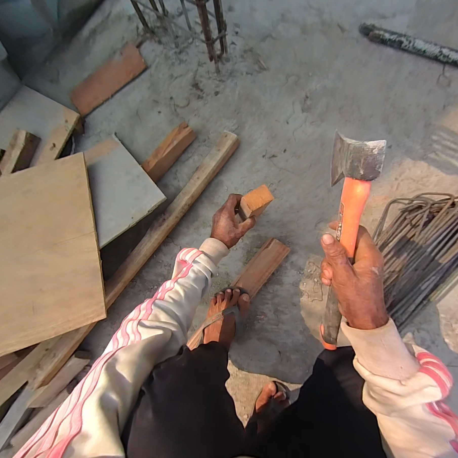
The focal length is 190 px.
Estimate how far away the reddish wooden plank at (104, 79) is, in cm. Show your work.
Endpoints: (75, 107), (140, 53)
True size ≈ 31.9 cm
Size in the image = √((140 − 75)² + (107 − 53)²) = 85 px
Distance from the camera = focal length × true size / size in the image = 190 × 31.9 / 85 = 71.3 cm
